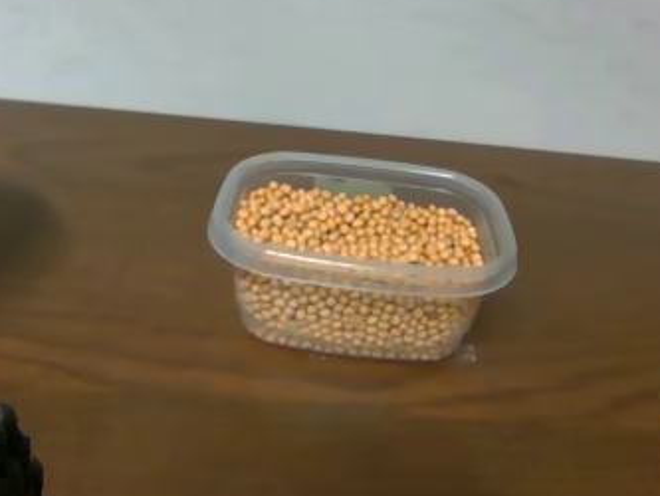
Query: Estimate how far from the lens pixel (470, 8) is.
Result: Around 55.0 centimetres.
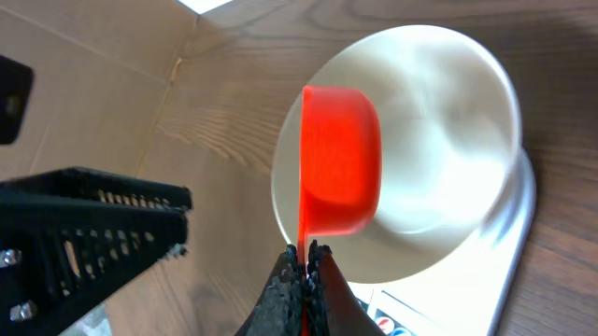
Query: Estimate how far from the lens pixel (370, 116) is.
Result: Around 10.4 centimetres.
